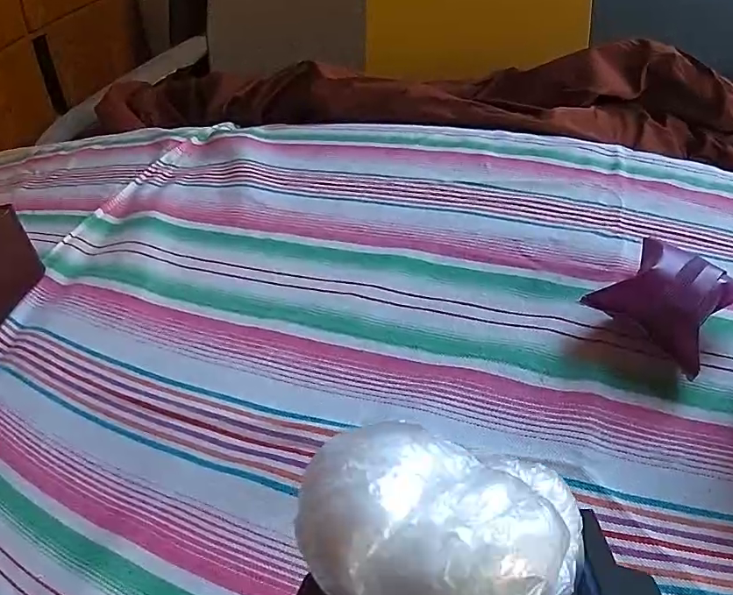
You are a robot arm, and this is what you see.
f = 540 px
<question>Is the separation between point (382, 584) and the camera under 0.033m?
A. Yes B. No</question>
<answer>B</answer>
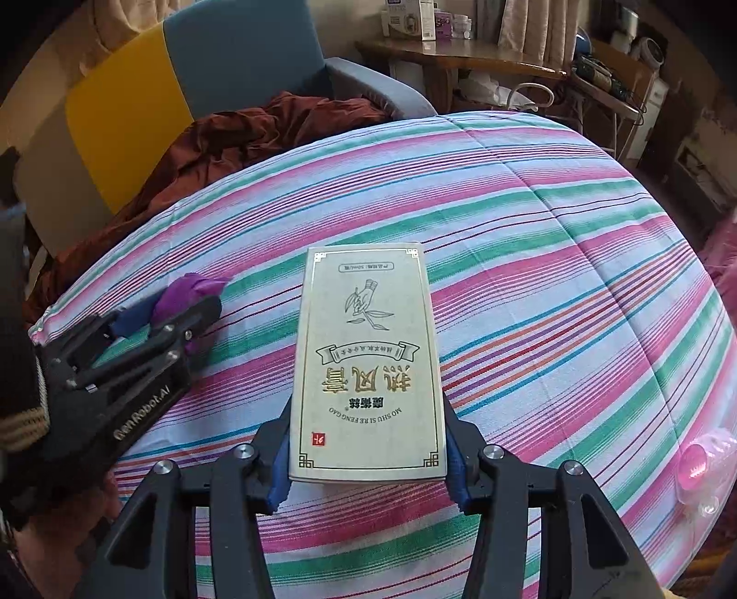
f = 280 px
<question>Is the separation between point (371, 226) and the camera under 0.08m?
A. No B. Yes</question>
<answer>A</answer>
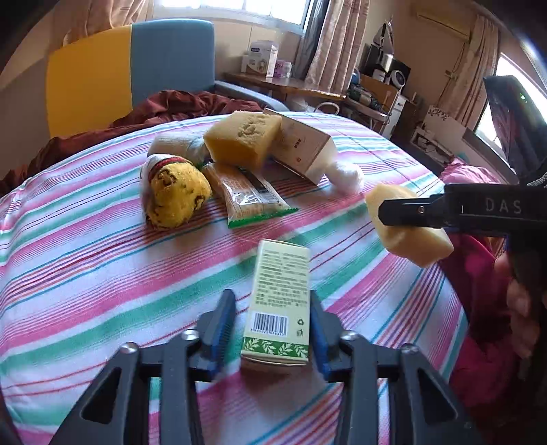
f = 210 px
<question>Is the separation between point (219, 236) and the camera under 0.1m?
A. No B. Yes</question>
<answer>A</answer>
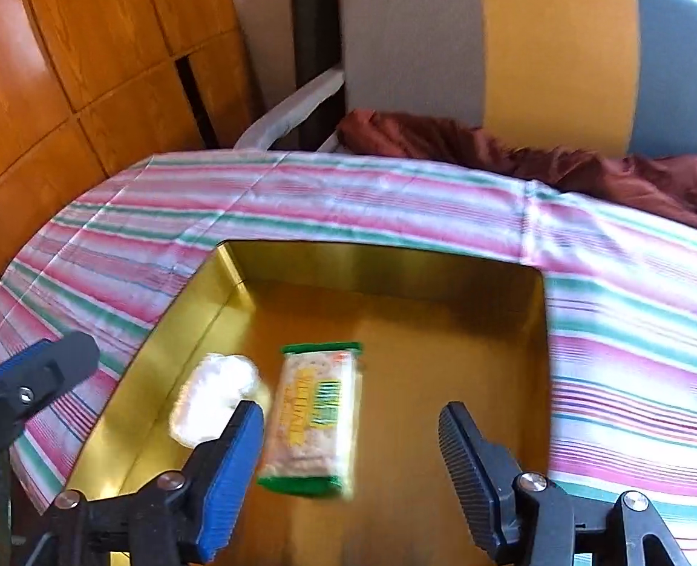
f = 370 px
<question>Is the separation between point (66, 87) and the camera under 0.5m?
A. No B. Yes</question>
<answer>A</answer>
